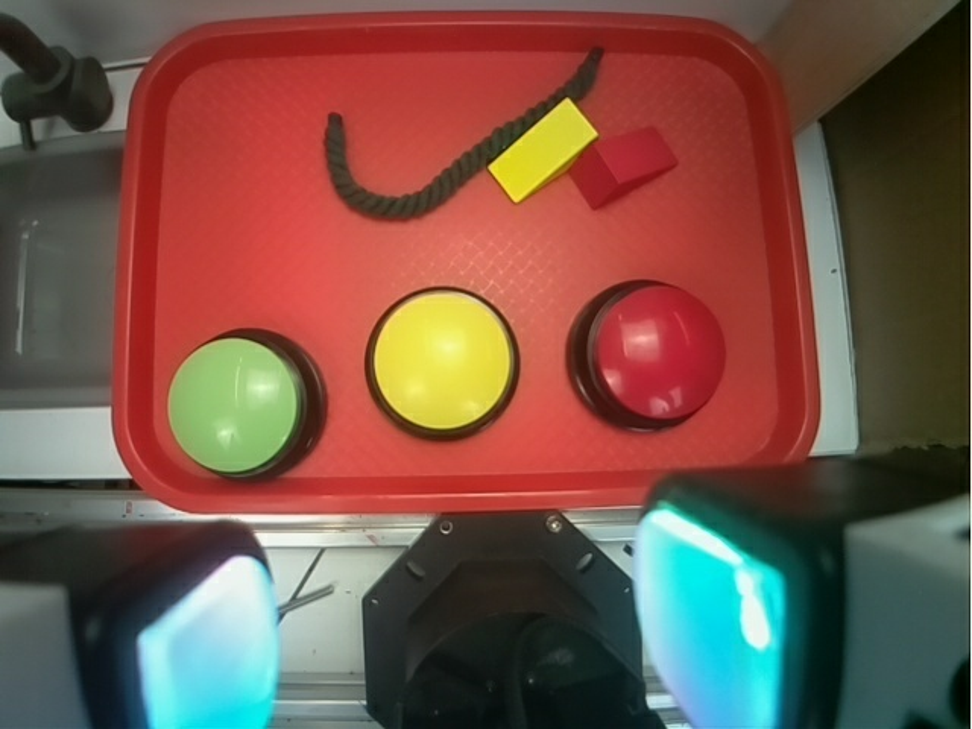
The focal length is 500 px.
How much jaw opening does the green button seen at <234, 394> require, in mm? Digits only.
71
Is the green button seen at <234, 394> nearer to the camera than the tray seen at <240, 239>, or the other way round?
green button
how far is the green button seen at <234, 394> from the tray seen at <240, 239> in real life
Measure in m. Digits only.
0.105
